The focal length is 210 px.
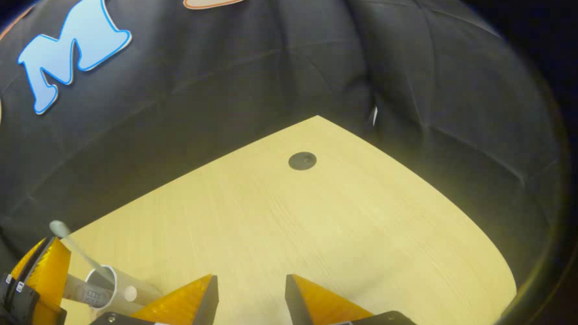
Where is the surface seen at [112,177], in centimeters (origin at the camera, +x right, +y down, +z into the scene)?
(-46.5, 3.2, 40.9)

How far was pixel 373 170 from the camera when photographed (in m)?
0.374

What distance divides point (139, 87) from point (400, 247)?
59.4 cm

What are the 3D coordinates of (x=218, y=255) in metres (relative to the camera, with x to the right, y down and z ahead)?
(-0.100, 0.157, 0.267)

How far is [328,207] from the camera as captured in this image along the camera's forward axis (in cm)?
32.3

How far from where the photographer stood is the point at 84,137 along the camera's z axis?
12.75 inches

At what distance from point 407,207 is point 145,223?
0.492 m

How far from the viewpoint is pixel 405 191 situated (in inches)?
12.53

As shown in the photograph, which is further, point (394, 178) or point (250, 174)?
point (250, 174)

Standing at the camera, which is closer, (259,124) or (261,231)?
(261,231)

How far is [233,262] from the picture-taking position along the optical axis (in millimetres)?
256

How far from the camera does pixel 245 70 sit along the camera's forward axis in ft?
1.545

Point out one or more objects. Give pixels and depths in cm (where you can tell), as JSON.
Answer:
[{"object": "toothpaste", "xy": [90, 296]}, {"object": "toothbrush", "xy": [60, 228]}, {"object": "light wooden desktop", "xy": [340, 224], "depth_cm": 29.0}, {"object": "dark round cap", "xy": [301, 161], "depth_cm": 43.5}, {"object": "cup", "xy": [119, 286], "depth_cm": 13.6}]

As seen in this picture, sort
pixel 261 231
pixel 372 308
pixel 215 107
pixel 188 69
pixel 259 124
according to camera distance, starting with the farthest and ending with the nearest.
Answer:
pixel 259 124
pixel 215 107
pixel 188 69
pixel 261 231
pixel 372 308

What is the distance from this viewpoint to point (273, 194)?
0.367 m

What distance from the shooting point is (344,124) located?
0.679m

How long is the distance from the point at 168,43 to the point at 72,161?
426 mm

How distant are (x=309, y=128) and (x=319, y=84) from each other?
16.8 cm
